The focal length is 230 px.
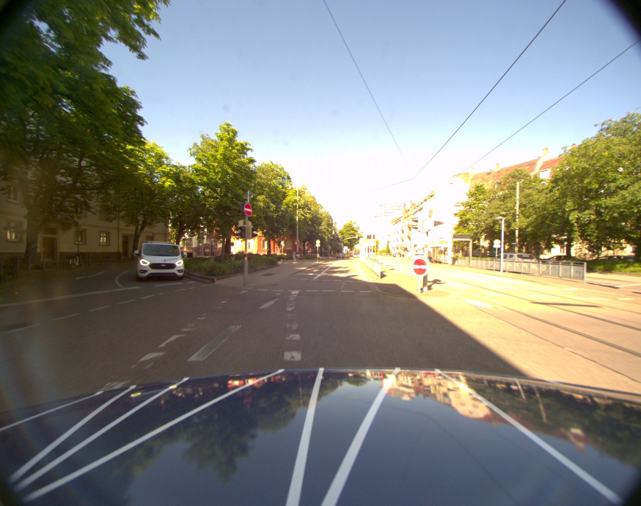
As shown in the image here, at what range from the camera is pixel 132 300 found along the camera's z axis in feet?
24.6

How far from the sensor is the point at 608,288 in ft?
38.5

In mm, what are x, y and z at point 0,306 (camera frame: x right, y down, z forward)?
(-9634, 1522, 6747)

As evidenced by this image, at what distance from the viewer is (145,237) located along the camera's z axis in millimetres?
32505

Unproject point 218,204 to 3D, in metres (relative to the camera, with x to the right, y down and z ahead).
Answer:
(-7.07, -3.50, 15.49)

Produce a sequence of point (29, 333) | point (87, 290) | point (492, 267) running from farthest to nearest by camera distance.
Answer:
1. point (492, 267)
2. point (87, 290)
3. point (29, 333)

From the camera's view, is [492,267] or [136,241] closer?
[492,267]

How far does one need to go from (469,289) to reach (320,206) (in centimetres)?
4516

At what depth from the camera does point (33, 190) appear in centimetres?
1386

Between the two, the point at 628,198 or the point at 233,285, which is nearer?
the point at 233,285

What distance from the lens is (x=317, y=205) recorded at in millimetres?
56008

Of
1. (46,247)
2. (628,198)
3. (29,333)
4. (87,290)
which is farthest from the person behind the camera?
(46,247)

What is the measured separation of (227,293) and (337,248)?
198 feet

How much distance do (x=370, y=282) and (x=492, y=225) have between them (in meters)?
27.2

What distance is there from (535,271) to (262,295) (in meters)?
16.3

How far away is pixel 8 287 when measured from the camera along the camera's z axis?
9159 millimetres

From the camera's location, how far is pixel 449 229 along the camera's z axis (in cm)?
5593

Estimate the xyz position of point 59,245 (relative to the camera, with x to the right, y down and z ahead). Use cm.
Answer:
(-2484, -96, 2131)

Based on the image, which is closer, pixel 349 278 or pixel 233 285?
pixel 233 285

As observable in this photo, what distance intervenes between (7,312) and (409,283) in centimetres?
1452

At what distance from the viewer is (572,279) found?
1128 centimetres

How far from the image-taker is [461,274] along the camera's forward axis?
18417 millimetres

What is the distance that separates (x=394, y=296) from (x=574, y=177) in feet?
67.5
